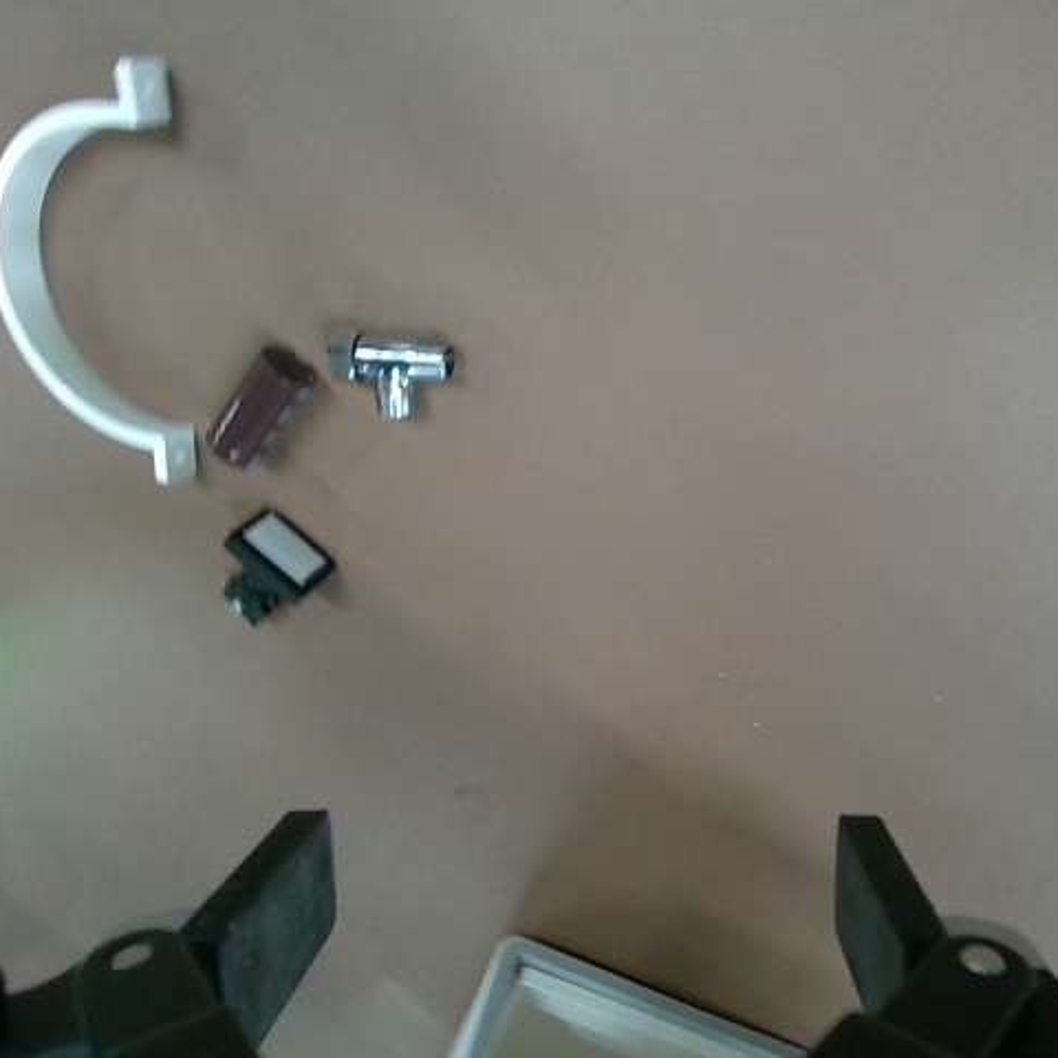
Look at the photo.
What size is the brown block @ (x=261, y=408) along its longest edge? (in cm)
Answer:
Roughly 6.6 cm
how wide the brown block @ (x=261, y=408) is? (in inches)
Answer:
Roughly 1.1 in
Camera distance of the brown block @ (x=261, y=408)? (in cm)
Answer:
Roughly 42.3 cm
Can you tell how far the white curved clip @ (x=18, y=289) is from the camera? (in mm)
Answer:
Roughly 428 mm
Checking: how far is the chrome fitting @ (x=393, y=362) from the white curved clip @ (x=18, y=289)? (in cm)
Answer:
Roughly 20.2 cm
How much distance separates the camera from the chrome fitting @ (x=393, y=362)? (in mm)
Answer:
Roughly 406 mm
